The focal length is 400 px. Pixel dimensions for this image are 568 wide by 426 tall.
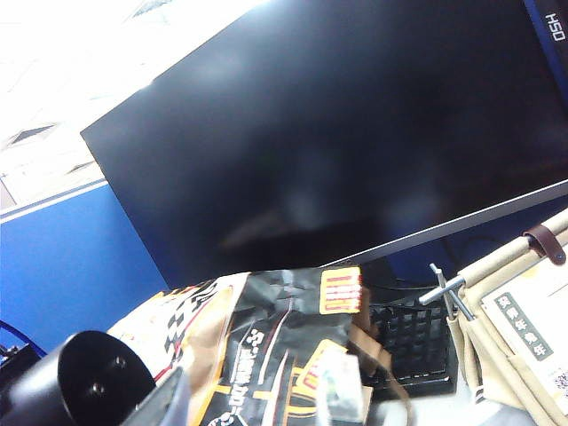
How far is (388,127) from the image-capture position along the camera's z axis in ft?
1.639

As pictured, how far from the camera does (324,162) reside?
0.543 m

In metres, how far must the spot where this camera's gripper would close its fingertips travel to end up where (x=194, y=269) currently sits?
0.608

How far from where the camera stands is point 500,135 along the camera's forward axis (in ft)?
1.502

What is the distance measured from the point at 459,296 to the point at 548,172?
19.8 cm

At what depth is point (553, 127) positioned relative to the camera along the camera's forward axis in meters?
0.435

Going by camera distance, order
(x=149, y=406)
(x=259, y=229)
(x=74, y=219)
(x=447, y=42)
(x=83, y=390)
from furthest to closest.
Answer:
(x=74, y=219) > (x=259, y=229) > (x=447, y=42) > (x=83, y=390) > (x=149, y=406)

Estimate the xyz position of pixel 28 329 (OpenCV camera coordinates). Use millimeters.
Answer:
(-463, 210, 720)

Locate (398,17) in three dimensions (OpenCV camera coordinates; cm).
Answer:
(12.2, -21.7, 45.2)

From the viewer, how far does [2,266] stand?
28.19 inches

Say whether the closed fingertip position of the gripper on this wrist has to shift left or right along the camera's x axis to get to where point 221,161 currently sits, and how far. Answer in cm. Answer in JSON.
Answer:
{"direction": "left", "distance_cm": 9.1}

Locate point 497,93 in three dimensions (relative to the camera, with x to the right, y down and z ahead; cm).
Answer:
(22.8, -12.9, 44.3)

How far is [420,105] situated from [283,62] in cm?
17.9

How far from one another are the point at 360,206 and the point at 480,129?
17.1 cm

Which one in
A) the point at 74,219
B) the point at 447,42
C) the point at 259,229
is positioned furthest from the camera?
the point at 74,219

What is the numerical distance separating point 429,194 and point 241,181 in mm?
262

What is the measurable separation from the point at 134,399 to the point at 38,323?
2.248ft

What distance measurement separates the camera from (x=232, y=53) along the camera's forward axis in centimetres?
53.6

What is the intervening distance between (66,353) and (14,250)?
0.701 metres

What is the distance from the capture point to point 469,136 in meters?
0.470

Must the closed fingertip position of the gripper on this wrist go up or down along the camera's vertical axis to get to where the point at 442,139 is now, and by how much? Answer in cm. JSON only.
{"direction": "up", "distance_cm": 12.3}

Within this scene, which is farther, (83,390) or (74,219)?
(74,219)

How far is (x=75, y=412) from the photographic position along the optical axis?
15.4 cm

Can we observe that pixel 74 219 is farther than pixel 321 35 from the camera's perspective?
Yes

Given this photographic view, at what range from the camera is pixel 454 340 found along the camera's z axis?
39.7cm

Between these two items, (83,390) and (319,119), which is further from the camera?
(319,119)

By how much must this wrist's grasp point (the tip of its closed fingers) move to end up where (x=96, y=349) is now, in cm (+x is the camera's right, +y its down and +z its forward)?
(-8.0, 2.6, 9.1)
